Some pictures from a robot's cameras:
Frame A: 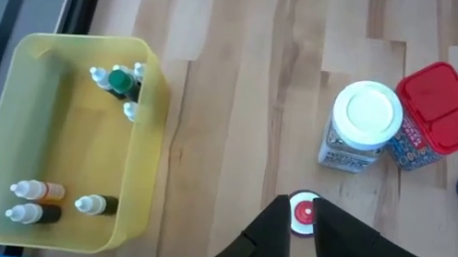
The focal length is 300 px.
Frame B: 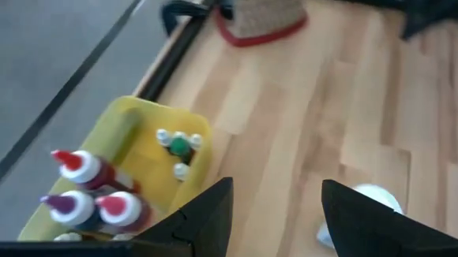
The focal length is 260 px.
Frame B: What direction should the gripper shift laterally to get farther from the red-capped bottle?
Right
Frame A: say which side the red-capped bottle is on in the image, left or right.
Right
